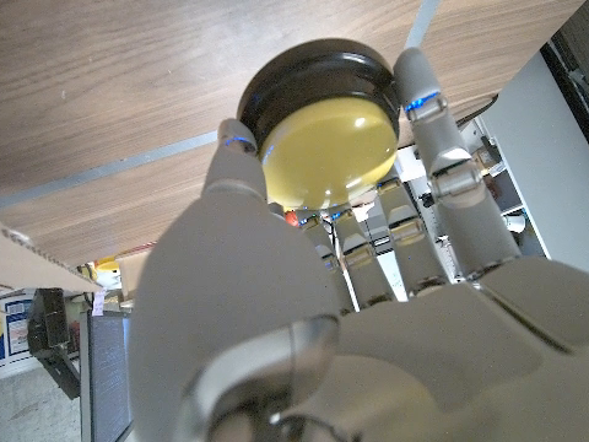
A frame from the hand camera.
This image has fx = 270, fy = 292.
Relative to the camera, the point at x=31, y=338 sits at a depth of 29 in.
The point at x=327, y=82 sits 4 in from the camera.
The direct distance between the point at x=327, y=82 and the point at x=540, y=118 works out to 72 in.
Measured point to point, the point at x=482, y=42 and the point at x=491, y=147 are 53 in apart.
From the point at x=31, y=338 to the point at x=498, y=43 it is 45 in.
The depth gap between the point at x=482, y=42 and the farther point at x=540, y=118 is 41 in.
Seen from the camera, the point at x=491, y=147 lies at a depth of 54 in.
From the viewpoint of this photo, the point at x=498, y=43 is 13 in away.
